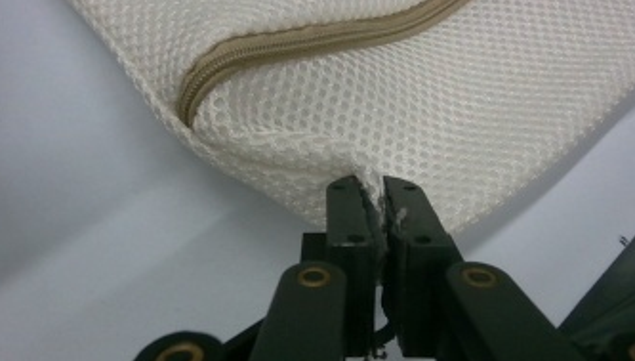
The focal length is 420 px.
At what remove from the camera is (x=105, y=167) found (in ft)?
0.456

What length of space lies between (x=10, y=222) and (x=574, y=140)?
7.54 inches

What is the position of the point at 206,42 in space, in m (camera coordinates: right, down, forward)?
(-0.036, -0.045, 0.139)

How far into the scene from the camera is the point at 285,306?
0.208 feet

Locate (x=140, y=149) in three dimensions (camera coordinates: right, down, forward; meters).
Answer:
(-0.060, -0.010, 0.142)

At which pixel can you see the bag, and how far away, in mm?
(382,79), 149 mm

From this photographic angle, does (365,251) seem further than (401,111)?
No

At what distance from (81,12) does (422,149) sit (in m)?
0.130

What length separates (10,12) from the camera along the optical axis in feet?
0.523

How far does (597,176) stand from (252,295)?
0.444 ft

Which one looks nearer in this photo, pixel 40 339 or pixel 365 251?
pixel 365 251

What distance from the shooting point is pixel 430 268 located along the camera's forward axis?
0.250 ft

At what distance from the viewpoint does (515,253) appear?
139 mm

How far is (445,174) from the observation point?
0.126 metres

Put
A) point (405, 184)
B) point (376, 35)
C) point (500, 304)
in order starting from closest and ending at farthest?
1. point (500, 304)
2. point (405, 184)
3. point (376, 35)

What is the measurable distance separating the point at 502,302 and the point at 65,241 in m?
0.124

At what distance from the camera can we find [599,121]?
157mm

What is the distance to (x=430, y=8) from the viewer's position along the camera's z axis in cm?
16.8
